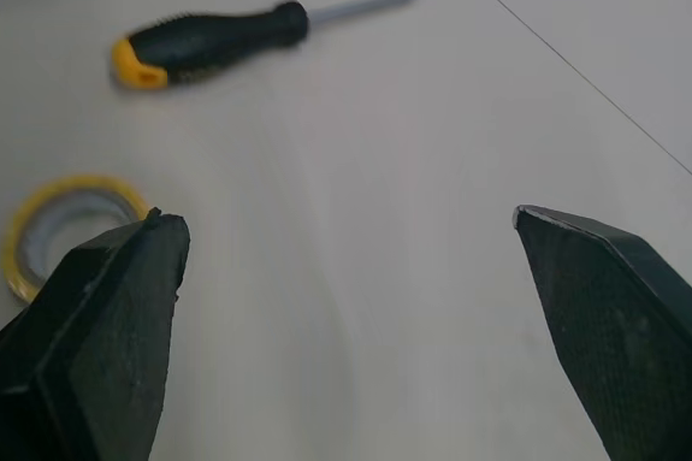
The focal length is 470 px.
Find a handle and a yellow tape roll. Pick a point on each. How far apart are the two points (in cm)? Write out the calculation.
Handle: pixel (181, 51), depth ≈ 18.4 cm
Yellow tape roll: pixel (113, 189), depth ≈ 15.9 cm
Difference across the image ≈ 5.5 cm
Depth difference = 18.4 - 15.9 = 2.5 cm
Distance = √(difference across the image² + depth difference²) = √(5.5² + 2.5²) = 6.0 cm
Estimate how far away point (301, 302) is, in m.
0.169
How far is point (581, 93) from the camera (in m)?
0.247
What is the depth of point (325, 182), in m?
0.190
